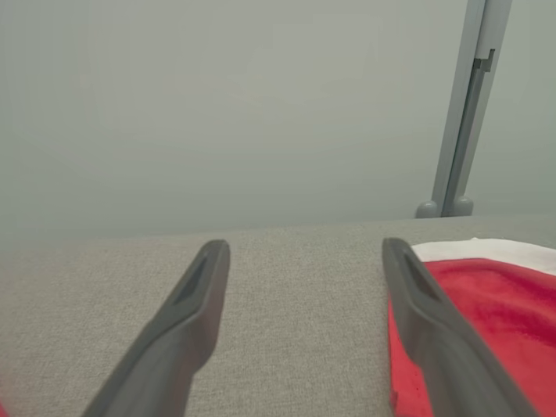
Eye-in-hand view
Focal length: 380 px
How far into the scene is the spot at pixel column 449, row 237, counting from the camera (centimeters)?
From the viewpoint of this photo, the spot at pixel column 449, row 237 is 35.9 cm away.
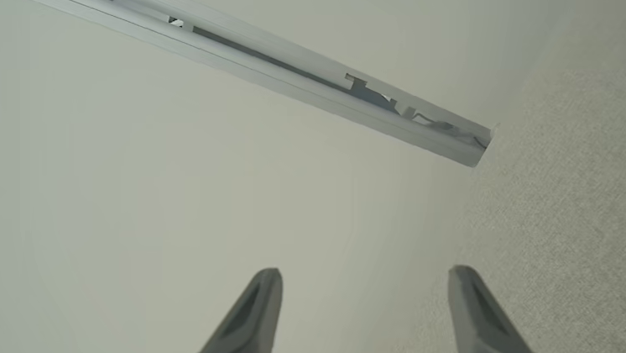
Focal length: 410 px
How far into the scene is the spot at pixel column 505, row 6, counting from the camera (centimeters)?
From the viewpoint of this photo, the spot at pixel column 505, row 6 is 62.3 cm away.
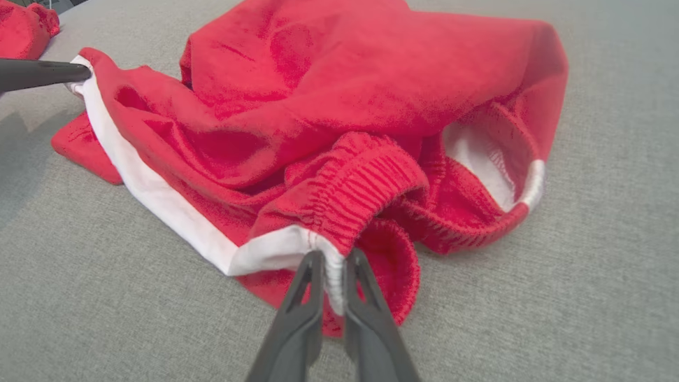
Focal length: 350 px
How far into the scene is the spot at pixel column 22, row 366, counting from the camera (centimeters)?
From the viewpoint of this photo, the spot at pixel column 22, row 366 is 15.3 cm away.
